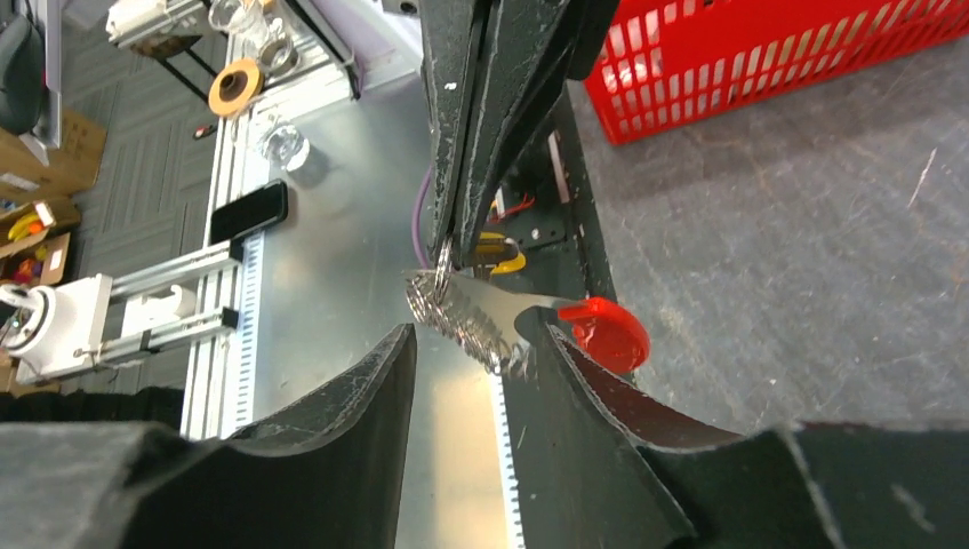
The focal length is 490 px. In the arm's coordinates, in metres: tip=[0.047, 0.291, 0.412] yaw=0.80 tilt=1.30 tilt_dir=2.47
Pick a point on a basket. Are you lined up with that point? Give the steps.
Basket: at (701, 56)
Spot straight below the gripper: (475, 333)
Offset right in the image ≈ 0.133 m
Offset up in the image ≈ 0.330 m
Image right, in the arm's axes = (cos(yaw), sin(yaw)) = (cos(0.80), sin(0.80)) = (0.697, 0.717)
Image up, in the arm's axes = (-sin(yaw), cos(yaw)) = (-0.717, 0.697)
Move = offset right × image right + offset up × image up = 0.133 × (0.697, 0.717) + 0.330 × (-0.717, 0.697) = (-0.144, 0.325) m
Goal = tip + move = (0.047, 0.291) + (-0.144, 0.325) = (-0.097, 0.616) m
Length of the move = √((-0.144)² + 0.325²) = 0.355 m
Lined up (within 0.02 m)? 0.355 ≥ 0.02, so no
